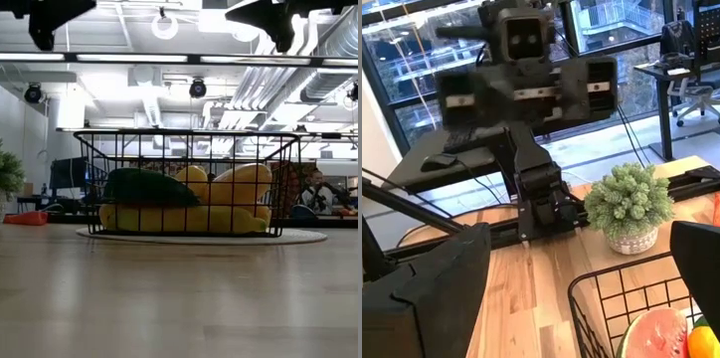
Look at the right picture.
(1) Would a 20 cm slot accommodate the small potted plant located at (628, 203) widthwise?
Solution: yes
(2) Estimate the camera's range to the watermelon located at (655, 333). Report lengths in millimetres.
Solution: 319 mm
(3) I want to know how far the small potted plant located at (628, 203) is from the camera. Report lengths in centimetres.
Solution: 48.9 cm
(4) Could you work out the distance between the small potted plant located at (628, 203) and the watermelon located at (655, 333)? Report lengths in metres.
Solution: 0.208 m
